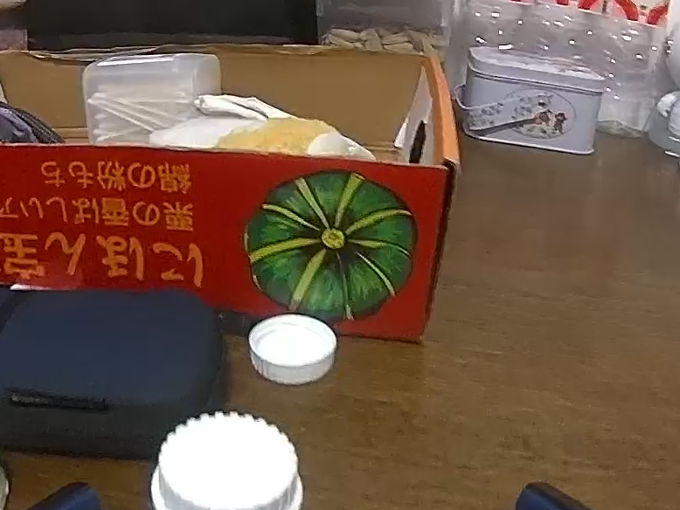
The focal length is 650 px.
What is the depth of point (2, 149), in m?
0.220
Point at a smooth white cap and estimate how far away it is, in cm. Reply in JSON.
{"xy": [293, 348], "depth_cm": 22.5}
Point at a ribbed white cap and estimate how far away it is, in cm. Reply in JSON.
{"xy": [227, 484], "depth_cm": 16.4}
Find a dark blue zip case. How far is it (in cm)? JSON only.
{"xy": [24, 365], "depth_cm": 18.2}
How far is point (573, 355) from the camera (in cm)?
24.4
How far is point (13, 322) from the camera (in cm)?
19.6
